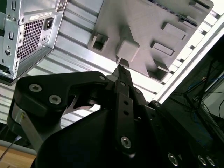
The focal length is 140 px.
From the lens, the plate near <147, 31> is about 12.7 inches away.
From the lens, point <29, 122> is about 2.8 inches away.
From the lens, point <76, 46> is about 13.9 inches away.
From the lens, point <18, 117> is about 3.1 inches away.
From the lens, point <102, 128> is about 2.9 inches away.
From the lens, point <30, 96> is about 2.8 inches away.
